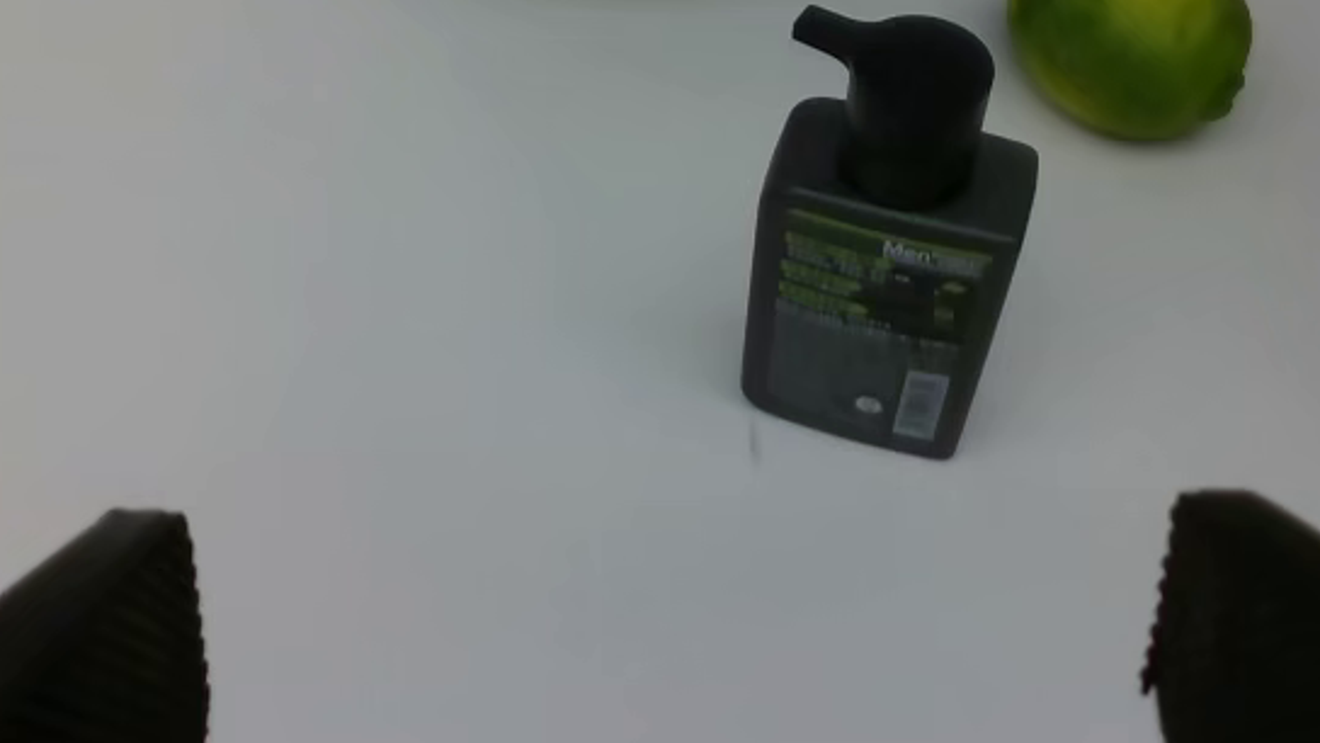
The depth of the dark bottle is 347mm.
The width across the dark bottle works out to 61mm.
